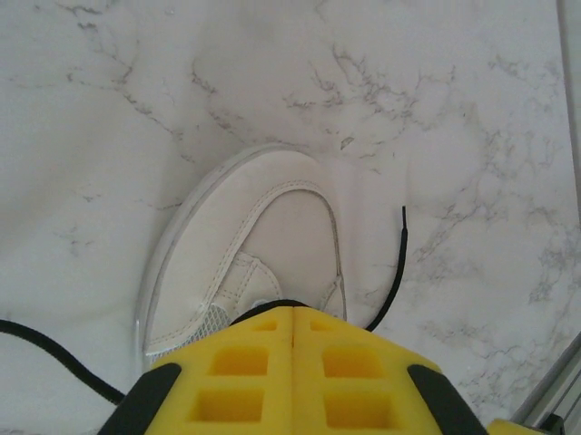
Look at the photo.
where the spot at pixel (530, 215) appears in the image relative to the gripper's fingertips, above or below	above
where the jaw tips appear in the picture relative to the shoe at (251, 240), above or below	below
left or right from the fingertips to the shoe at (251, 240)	left
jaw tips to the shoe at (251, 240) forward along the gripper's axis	51 millimetres
